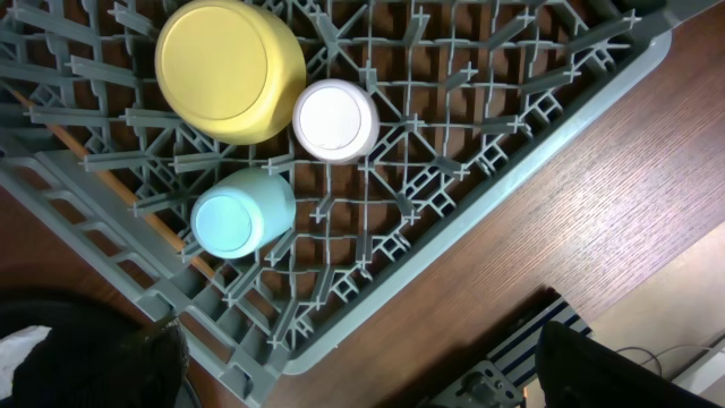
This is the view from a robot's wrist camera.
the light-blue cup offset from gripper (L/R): 8.9 cm to the left
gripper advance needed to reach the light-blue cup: 17.7 cm
